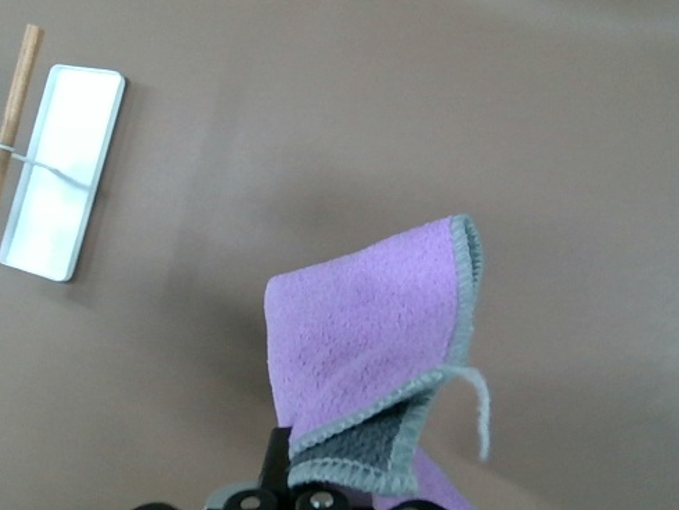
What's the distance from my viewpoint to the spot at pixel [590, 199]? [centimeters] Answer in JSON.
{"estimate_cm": 42.9}
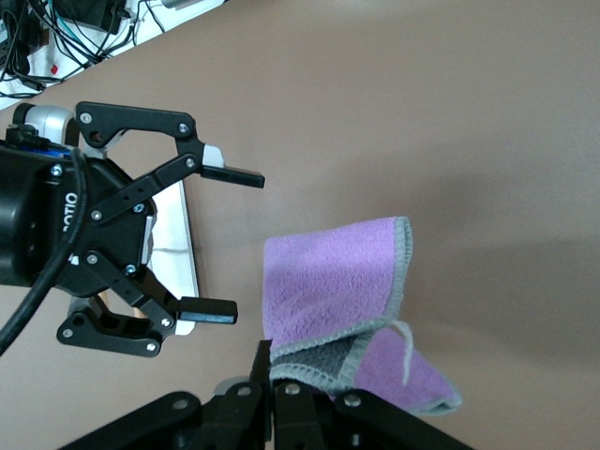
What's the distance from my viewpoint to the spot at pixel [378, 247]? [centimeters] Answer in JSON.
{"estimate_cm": 16.3}
